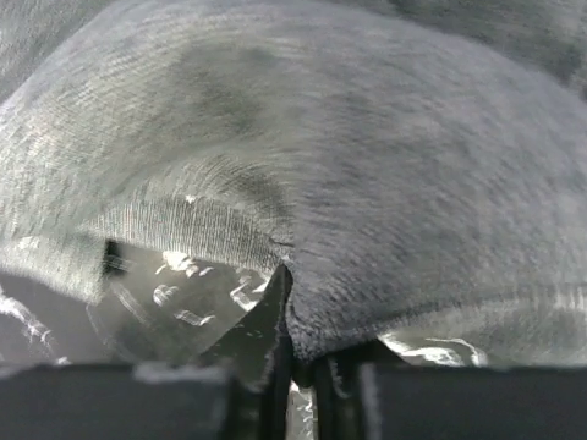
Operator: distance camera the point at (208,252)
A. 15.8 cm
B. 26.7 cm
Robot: A.
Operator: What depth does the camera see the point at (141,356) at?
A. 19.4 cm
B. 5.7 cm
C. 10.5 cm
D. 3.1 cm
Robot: A.
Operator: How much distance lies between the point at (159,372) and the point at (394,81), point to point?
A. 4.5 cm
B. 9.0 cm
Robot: B.
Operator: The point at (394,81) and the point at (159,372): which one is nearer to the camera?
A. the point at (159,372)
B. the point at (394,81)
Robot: A.
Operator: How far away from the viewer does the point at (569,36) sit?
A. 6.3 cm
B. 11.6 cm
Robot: B.
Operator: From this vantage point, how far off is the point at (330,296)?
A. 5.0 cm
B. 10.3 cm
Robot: B.
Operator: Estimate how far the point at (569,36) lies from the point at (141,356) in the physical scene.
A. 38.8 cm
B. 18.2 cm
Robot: B.
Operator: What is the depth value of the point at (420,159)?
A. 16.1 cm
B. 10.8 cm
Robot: B.
